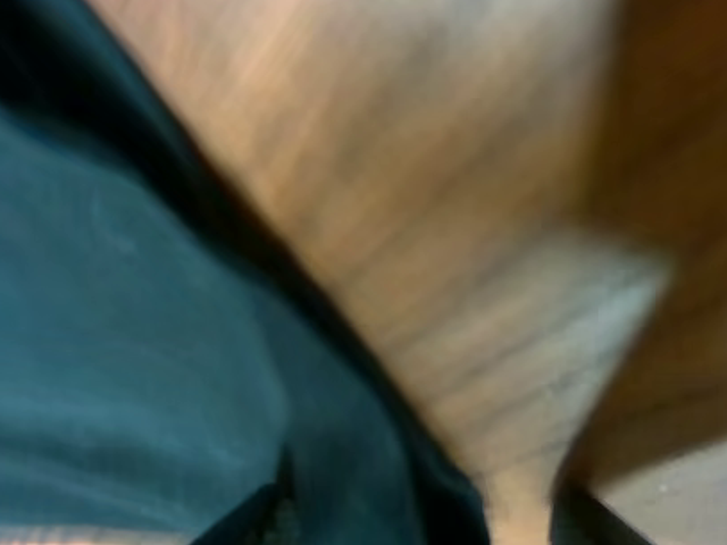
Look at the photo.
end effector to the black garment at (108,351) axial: 0.3 inches
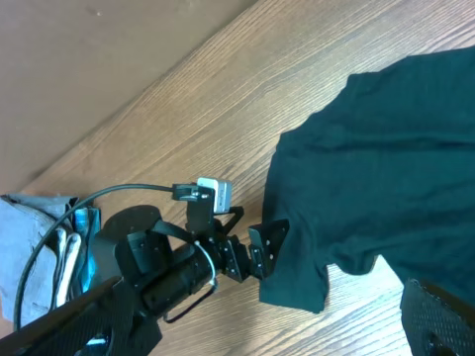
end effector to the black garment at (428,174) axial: 12.4 inches
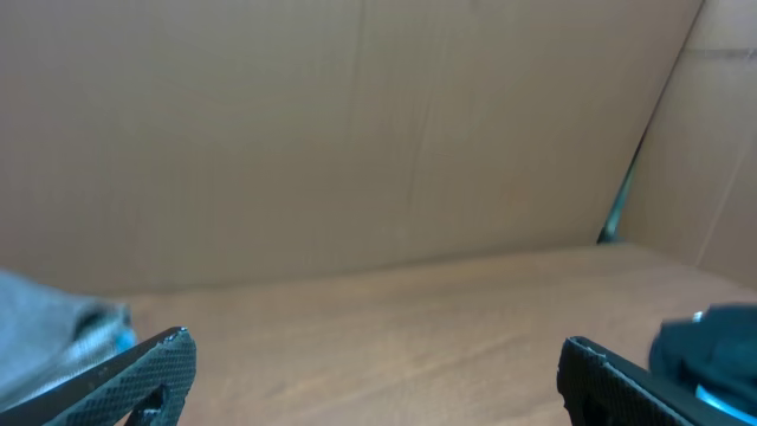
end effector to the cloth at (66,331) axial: 7.2 inches
